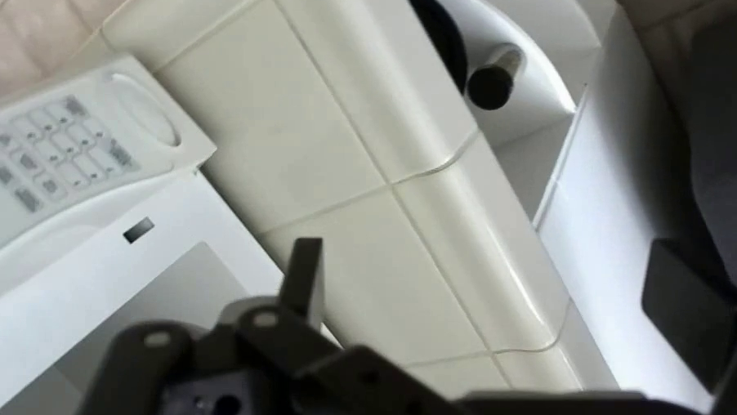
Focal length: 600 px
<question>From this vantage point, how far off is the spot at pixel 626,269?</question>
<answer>approx. 68.0cm</answer>
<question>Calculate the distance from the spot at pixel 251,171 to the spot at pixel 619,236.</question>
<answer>approx. 44.6cm</answer>
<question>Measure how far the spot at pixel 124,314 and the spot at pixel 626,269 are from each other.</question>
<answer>approx. 53.2cm</answer>
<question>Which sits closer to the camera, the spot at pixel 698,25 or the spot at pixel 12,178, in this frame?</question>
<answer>the spot at pixel 12,178</answer>
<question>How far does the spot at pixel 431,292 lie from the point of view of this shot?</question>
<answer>approx. 46.1cm</answer>
